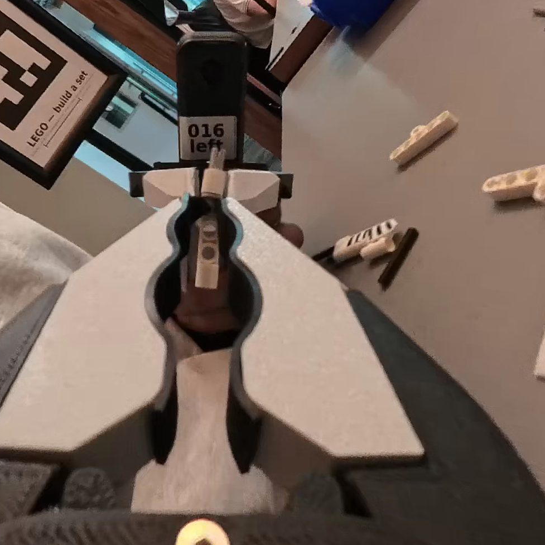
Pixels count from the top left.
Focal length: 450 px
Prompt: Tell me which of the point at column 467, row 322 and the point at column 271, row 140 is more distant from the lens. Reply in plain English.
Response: That's the point at column 271, row 140.

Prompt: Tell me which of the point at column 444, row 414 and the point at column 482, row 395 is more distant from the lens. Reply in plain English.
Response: That's the point at column 482, row 395.

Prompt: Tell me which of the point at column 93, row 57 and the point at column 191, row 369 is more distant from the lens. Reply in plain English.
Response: That's the point at column 93, row 57.

